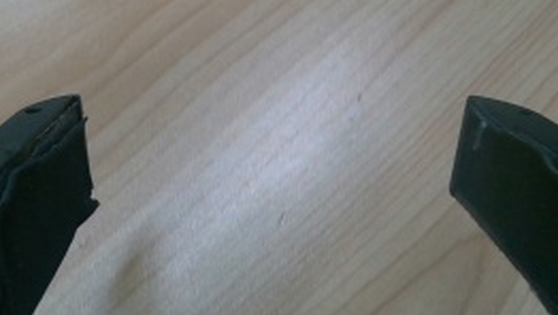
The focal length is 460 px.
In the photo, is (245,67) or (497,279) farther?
(245,67)

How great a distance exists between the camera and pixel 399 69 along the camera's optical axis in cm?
16.4

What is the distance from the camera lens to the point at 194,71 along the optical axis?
15.6 centimetres

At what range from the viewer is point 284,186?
0.141 m

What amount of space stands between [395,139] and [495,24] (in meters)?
0.067

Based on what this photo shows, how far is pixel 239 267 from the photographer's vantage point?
0.129 m

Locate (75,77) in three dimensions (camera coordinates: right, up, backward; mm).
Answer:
(-69, 27, -151)

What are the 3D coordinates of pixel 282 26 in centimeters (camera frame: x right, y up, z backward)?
(0.1, 4.8, -16.7)

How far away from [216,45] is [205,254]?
0.241 feet

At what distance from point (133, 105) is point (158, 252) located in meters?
0.050

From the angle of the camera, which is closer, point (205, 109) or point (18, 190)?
point (18, 190)

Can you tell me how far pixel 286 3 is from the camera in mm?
173

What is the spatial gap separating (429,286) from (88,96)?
0.119 m

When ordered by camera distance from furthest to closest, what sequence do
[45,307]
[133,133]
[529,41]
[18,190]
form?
1. [529,41]
2. [133,133]
3. [45,307]
4. [18,190]

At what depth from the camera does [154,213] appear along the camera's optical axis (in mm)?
133

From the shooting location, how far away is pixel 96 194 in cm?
13.4

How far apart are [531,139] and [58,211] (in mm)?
86

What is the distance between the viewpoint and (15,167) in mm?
72

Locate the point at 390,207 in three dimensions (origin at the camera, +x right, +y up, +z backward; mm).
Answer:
(33, -15, -141)

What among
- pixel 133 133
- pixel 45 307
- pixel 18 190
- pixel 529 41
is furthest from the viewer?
pixel 529 41

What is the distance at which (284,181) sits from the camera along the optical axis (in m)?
0.141

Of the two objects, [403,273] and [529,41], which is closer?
[403,273]

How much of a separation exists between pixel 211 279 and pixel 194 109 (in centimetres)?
5.4
